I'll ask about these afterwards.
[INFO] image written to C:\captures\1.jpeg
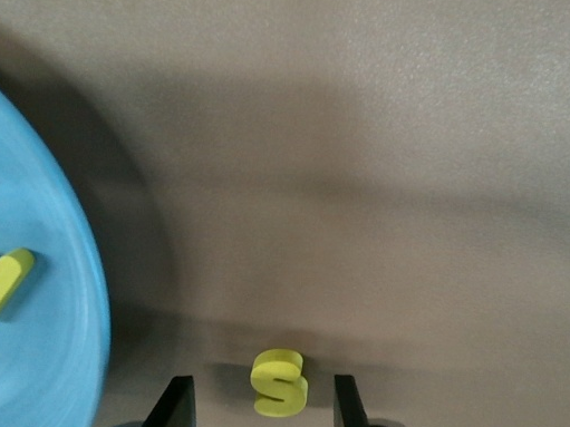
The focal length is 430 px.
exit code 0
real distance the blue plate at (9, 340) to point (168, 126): 101 millimeters
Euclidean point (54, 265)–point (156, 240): 37 millimeters
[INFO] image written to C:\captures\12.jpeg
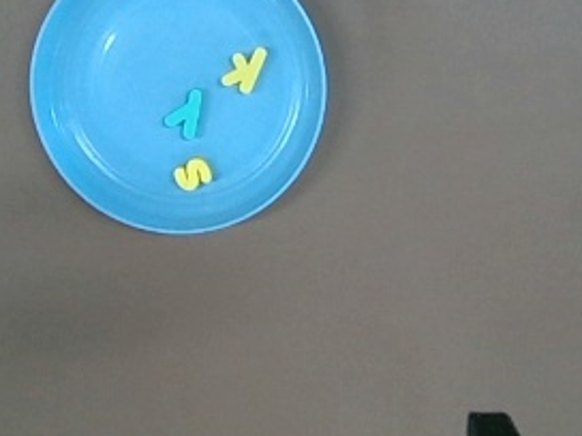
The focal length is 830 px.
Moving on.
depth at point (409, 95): 572 millimeters
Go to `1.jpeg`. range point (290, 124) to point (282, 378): 88 millimeters
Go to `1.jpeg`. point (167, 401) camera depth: 136 millimeters
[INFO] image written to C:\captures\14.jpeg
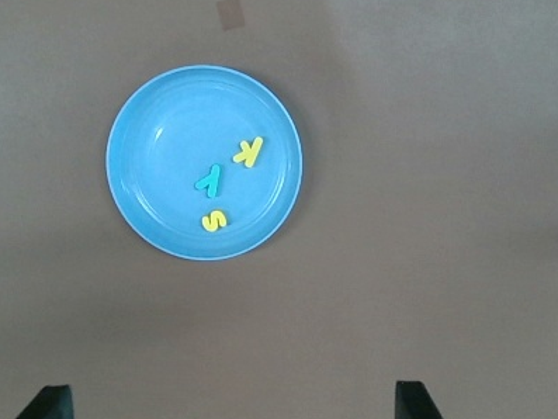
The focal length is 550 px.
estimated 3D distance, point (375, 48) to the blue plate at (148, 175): 269 millimeters
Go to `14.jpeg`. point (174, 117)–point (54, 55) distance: 139 millimeters
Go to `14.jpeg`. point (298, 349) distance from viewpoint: 609 millimeters
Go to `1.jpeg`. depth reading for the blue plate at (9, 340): 158 millimeters
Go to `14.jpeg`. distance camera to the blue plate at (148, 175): 568 millimeters
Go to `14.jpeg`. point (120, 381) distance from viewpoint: 614 millimeters
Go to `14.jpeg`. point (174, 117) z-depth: 557 millimeters
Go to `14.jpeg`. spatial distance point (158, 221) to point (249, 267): 109 millimeters
